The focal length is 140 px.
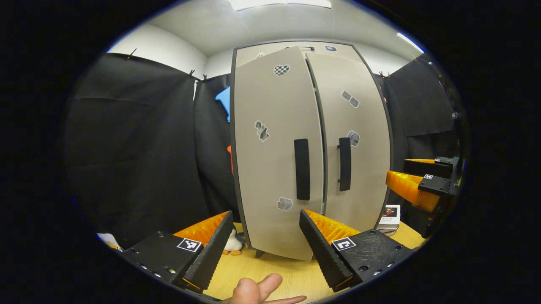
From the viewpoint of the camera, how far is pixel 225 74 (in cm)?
92.2

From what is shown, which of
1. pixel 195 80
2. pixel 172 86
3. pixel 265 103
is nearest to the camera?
pixel 265 103

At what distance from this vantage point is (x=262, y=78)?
33.2 centimetres

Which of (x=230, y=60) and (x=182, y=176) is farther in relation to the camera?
(x=230, y=60)

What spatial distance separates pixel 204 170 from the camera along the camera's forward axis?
870mm

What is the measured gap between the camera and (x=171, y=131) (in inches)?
26.96

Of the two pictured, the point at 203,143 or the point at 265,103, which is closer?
the point at 265,103

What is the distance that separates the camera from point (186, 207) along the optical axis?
0.69 meters

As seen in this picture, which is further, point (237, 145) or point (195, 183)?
point (195, 183)

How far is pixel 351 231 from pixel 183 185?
90.1cm

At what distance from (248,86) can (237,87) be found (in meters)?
0.05

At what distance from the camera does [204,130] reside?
0.89 metres

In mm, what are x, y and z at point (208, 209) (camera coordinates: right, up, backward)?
(-455, -463, -842)

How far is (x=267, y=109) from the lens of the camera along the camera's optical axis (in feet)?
1.07

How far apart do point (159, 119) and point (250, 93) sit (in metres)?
0.68

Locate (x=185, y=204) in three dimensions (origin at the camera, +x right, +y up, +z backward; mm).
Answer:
(-545, -376, -690)

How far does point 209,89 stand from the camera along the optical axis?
0.94 metres

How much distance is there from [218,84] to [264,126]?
3.075ft

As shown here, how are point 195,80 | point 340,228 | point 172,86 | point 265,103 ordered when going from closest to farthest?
point 340,228 → point 265,103 → point 172,86 → point 195,80

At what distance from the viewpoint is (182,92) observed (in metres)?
0.76

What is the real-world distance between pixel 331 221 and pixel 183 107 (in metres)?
1.06

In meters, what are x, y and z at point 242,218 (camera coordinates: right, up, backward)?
(-0.088, -0.240, -0.385)

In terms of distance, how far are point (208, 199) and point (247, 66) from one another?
98.3 centimetres
